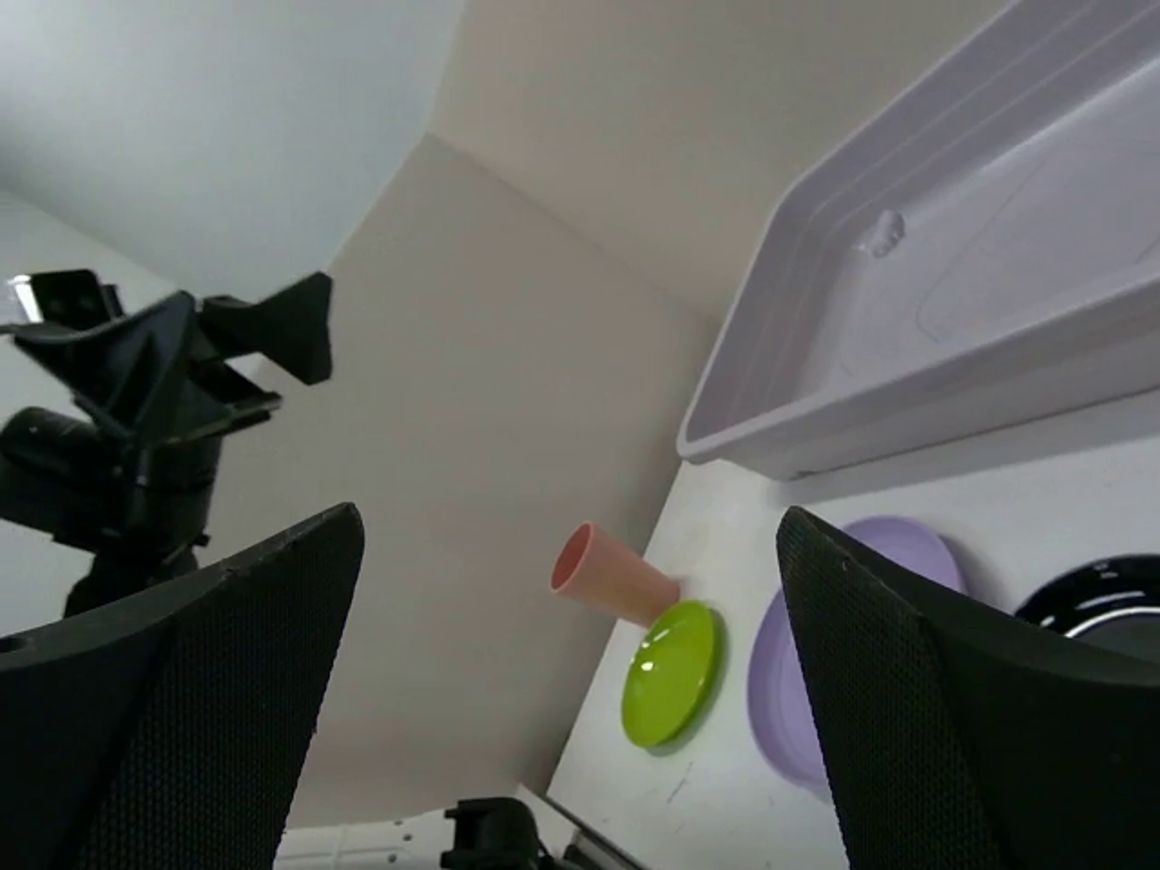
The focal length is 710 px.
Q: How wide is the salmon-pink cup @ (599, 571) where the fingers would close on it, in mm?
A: Looks like 70 millimetres.
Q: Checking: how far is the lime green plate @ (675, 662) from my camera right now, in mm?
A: I'd estimate 705 millimetres.
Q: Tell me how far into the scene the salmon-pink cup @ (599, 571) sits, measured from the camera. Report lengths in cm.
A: Looks like 76.4 centimetres.
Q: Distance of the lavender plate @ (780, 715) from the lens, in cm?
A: About 53.1 centimetres from the camera.
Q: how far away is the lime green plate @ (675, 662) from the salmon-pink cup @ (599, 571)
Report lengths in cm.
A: My estimate is 12.4 centimetres.
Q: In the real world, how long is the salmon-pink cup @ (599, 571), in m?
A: 0.131 metres, roughly.
